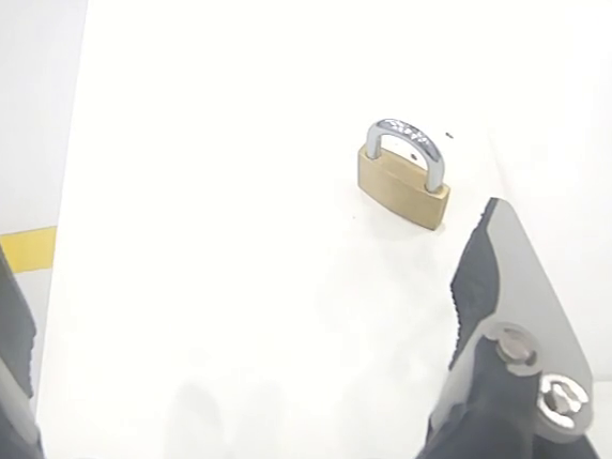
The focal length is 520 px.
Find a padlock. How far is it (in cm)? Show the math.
Pixel: (407, 188)
Opposite edges: (362, 146), (448, 193)
Span in pixels = √((448 - 362)² + (193 - 146)²) = 98 px
Actual span ≈ 4.3 cm
Distance = focal length × actual span / span in pixels = 520 × 4.3 / 98 = 22.8 cm
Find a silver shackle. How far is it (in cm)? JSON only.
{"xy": [378, 129], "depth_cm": 21.6}
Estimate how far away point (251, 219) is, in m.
0.27
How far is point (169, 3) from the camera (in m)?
0.37
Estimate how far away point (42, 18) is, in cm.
154.9
